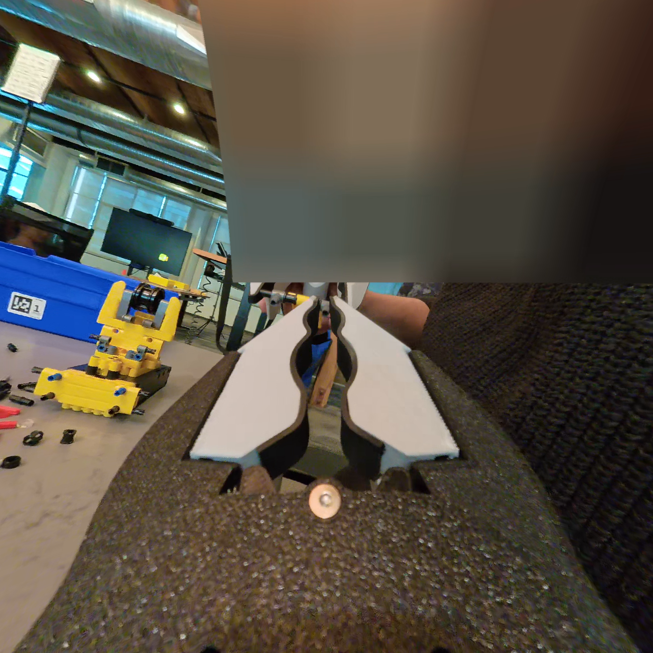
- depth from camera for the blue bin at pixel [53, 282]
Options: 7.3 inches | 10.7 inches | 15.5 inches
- 15.5 inches
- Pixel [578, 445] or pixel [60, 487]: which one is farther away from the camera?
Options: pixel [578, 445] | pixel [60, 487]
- pixel [60, 487]
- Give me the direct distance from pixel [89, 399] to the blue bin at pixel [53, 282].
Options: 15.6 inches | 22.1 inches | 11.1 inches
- 11.1 inches
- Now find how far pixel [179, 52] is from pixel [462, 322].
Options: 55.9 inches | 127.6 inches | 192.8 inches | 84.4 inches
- 127.6 inches
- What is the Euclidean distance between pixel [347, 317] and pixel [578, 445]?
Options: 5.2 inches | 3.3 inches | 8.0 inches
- 5.2 inches
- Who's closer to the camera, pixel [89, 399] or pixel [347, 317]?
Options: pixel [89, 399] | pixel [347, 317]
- pixel [347, 317]
